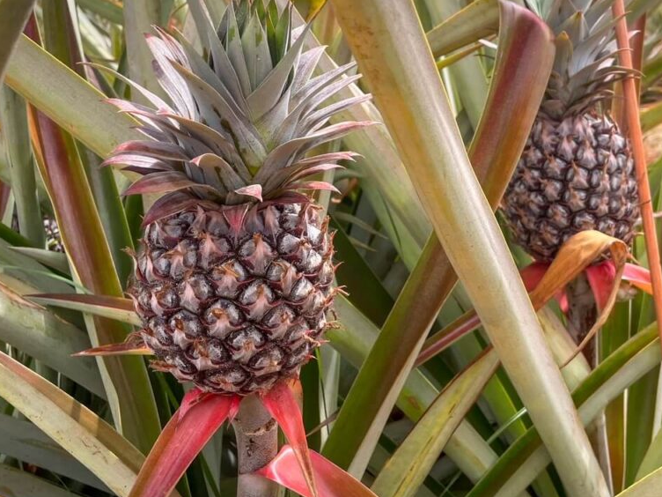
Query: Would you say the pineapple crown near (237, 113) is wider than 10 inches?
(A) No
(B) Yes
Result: A
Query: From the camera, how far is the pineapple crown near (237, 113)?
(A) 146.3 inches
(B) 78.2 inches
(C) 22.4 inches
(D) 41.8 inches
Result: C
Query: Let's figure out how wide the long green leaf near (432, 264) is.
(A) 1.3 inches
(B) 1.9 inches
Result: B
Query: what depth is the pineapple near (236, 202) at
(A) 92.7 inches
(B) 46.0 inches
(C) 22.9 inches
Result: C
